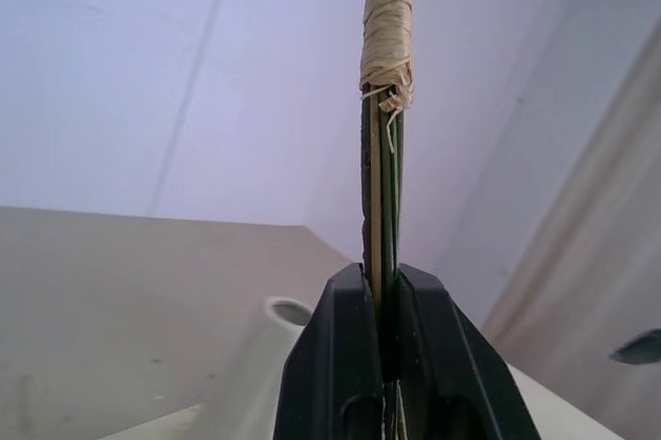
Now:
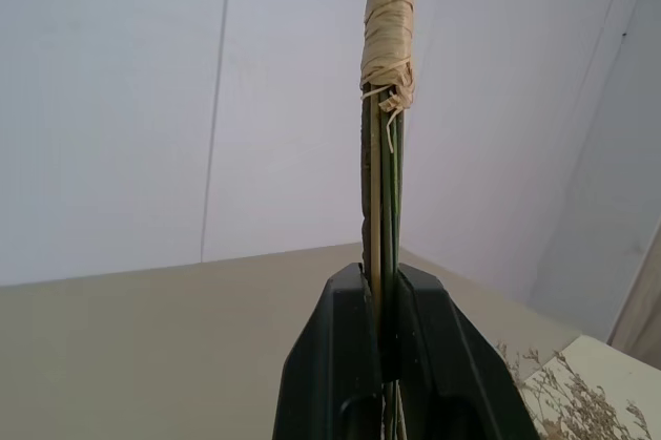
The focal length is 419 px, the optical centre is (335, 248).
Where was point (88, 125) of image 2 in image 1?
[92, 80]
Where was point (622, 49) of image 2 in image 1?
[519, 106]
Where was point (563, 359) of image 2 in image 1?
hidden
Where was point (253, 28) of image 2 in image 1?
[235, 31]
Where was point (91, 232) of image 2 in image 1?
[75, 165]
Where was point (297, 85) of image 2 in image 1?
[260, 81]
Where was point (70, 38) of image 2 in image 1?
[94, 11]
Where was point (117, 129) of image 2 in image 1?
[113, 88]
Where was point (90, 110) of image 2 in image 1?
[97, 69]
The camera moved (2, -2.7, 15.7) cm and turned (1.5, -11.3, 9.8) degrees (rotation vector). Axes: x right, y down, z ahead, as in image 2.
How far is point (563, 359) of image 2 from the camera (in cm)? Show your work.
Same point in image 1: hidden, so can't triangulate
Estimated depth ≈ 53.8 cm
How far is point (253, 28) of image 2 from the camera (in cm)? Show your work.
Same point in image 1: (235, 31)
Lens distortion: small
Corrected for the turn = (235, 31) rotated by (-1.5, 11.3, -9.8) degrees = (287, 64)
Shift in y = 64 − 28 = 36 px
Pixels from centre = 64 − 248 = -184 px
Depth = (focal length × move down − pixels from centre × move ahead) ÷ shift = (419 × (-2.7) − (-184) × 15.7) ÷ 36 = (-1131.3 − (-2888.8)) ÷ 36 = 1757.5 ÷ 36 = 48.8 cm
